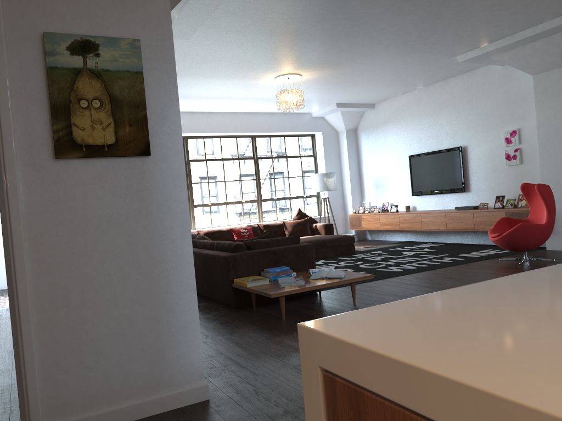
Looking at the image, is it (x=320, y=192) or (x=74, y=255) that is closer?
(x=74, y=255)

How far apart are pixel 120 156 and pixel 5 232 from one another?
664mm

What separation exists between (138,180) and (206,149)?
25.7ft

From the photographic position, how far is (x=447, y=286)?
16.8 feet

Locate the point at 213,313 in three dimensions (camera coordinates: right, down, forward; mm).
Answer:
(-666, 1017, 4786)

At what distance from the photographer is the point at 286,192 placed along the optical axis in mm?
11070

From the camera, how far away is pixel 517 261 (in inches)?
249

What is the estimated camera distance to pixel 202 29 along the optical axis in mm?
5307

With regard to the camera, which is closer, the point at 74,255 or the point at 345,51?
the point at 74,255

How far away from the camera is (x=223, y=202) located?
10.3m

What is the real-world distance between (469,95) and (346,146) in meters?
3.30

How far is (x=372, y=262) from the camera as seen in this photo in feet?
24.1

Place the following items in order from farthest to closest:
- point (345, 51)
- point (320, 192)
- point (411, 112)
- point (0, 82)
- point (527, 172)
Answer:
point (320, 192), point (411, 112), point (527, 172), point (345, 51), point (0, 82)

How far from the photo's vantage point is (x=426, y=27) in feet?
19.4

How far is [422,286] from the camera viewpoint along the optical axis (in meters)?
5.19

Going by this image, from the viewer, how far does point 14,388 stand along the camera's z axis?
3098mm

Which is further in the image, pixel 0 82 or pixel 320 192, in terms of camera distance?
pixel 320 192

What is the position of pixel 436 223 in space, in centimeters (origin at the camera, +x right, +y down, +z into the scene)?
(279, 24, 873)

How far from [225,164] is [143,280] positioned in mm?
8009

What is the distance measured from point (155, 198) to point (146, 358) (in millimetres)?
830

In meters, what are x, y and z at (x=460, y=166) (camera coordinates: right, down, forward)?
(3.18, -0.77, 8.63)

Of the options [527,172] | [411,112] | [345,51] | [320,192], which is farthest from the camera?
[320,192]

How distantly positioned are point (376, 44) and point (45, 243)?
17.2 ft
